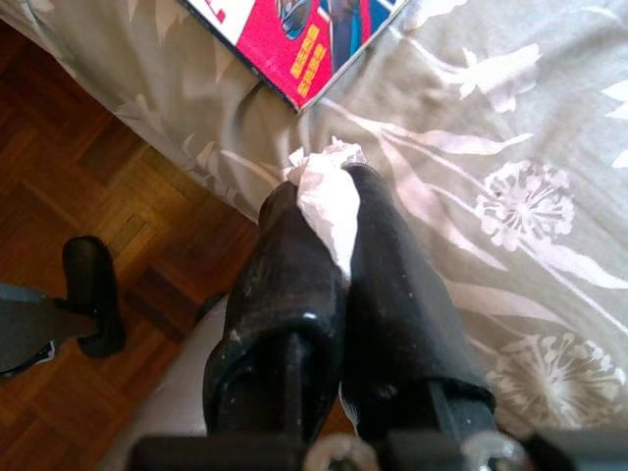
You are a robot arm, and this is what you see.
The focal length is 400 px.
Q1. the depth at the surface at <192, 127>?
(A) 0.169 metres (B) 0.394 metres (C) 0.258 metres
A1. (C) 0.258 metres

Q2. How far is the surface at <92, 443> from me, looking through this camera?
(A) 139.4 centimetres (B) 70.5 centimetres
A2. (B) 70.5 centimetres

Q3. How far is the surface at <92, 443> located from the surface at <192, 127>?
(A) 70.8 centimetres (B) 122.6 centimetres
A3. (A) 70.8 centimetres

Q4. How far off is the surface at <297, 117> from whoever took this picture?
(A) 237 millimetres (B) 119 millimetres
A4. (A) 237 millimetres

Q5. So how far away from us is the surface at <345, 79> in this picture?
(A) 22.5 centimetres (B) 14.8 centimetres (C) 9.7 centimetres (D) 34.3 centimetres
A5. (A) 22.5 centimetres

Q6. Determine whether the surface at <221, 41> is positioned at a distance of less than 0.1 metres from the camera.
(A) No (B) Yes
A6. (A) No

